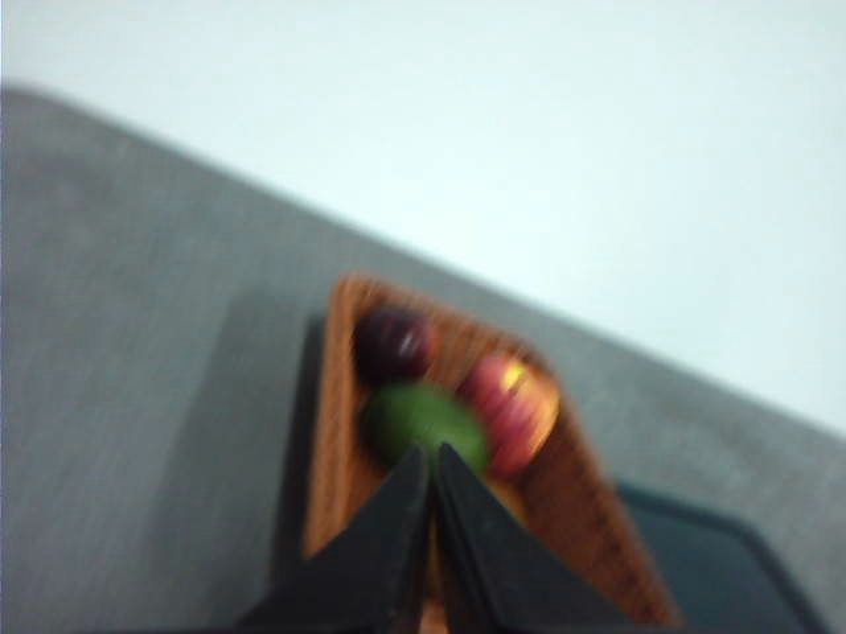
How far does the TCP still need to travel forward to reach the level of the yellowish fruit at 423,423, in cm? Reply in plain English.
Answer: Only counting the approach direction, the yellowish fruit at 423,423 is forward of the fingertip plane by 20.4 centimeters.
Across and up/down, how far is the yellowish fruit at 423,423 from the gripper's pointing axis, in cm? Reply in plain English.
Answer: The alignment correction needed for the yellowish fruit at 423,423 in the gripper frame is 0.7 centimeters left and 11.1 centimeters down.
